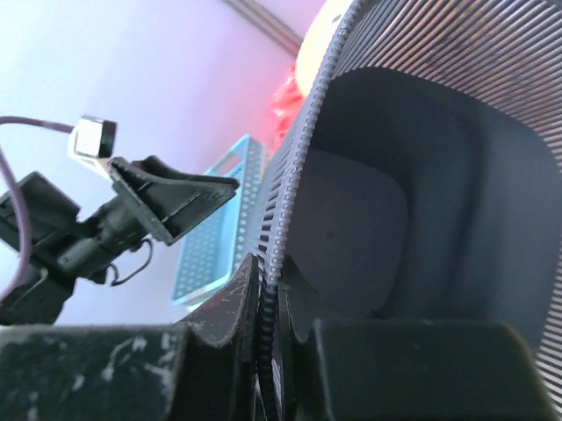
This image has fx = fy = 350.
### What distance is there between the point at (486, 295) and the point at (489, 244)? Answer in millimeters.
34 mm

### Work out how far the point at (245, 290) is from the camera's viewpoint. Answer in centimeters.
9.9 cm

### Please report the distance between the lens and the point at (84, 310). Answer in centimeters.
74.8 cm

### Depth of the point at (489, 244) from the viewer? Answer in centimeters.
22.6 cm

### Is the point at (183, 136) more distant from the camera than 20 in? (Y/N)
Y

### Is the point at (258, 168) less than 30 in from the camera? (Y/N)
Y

